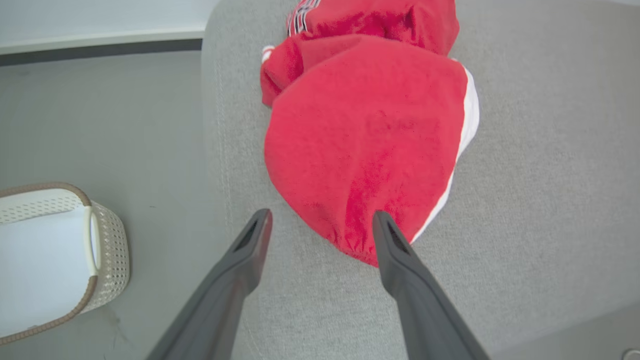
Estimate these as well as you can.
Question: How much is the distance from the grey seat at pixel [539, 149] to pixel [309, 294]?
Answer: 29.1cm

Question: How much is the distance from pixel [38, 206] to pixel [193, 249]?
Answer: 26.4cm

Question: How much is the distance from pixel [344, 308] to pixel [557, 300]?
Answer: 20.6cm

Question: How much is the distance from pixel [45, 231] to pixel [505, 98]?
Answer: 72.9cm

